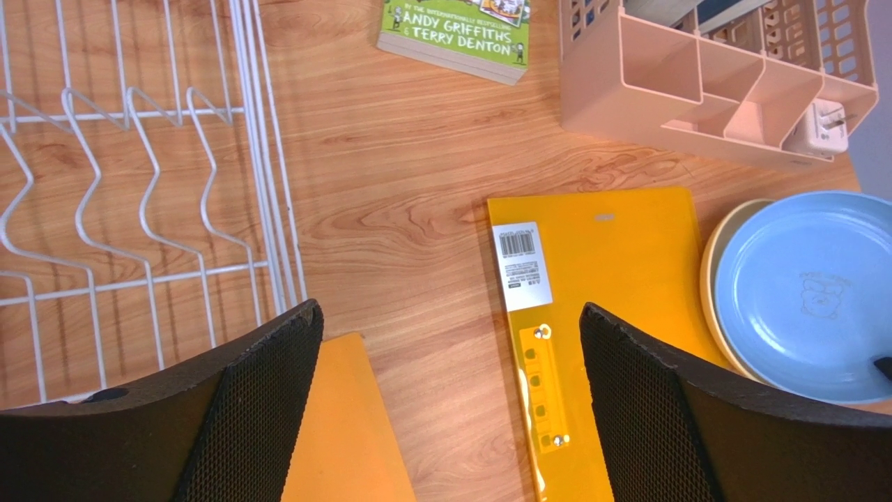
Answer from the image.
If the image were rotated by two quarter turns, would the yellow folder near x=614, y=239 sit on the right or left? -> Left.
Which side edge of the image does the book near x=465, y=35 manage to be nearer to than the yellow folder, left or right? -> Left.
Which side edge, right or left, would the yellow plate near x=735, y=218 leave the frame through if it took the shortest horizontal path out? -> Right.
